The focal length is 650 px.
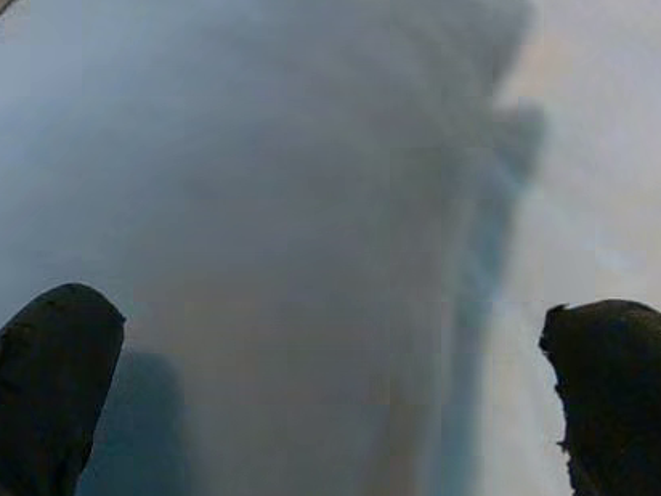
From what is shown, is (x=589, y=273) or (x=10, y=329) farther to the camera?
(x=589, y=273)

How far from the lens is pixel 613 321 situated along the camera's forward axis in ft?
0.301

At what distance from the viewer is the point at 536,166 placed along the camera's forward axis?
31.7 cm

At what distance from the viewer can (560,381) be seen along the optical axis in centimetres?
10.2

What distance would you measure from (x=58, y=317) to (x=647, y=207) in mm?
267

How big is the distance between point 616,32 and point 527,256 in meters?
0.174

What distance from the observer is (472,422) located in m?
0.230

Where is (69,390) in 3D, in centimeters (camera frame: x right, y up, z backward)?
(-3.4, -1.8, -8.1)

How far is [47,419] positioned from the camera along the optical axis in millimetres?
73

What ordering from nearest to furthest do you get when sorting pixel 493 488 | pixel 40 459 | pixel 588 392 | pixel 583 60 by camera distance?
pixel 40 459, pixel 588 392, pixel 493 488, pixel 583 60

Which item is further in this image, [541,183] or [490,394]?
[541,183]

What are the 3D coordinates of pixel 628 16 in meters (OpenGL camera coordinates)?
(0.168, 0.131, -0.388)

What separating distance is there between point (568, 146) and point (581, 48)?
0.275 feet

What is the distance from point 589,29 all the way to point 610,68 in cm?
4.0

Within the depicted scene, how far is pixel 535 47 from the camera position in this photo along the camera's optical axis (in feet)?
1.254

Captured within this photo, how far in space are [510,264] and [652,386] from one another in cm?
20.2

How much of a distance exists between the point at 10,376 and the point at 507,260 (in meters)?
0.237

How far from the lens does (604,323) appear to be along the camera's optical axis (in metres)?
0.092

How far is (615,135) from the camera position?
32.2 cm

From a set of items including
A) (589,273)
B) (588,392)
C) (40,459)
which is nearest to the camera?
(40,459)

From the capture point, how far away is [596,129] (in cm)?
32.9

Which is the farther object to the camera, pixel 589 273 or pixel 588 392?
pixel 589 273

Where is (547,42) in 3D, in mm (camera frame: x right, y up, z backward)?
(122, 116, -384)
